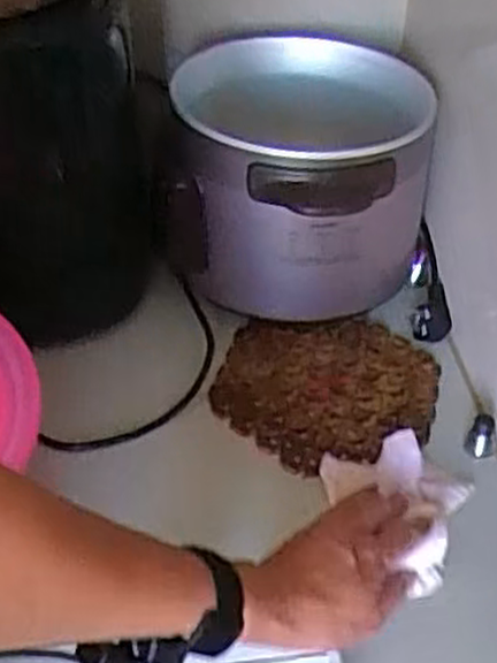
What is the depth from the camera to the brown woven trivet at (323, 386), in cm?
82.2
